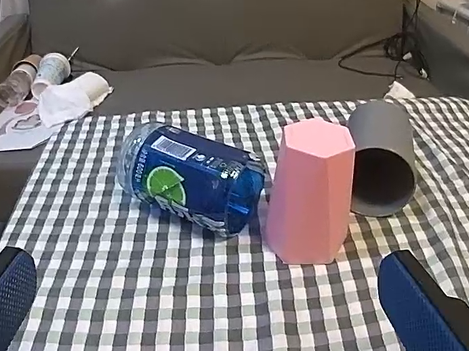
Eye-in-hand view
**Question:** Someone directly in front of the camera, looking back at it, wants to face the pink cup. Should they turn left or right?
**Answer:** left

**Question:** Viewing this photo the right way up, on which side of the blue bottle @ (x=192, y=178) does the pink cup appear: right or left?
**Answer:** right

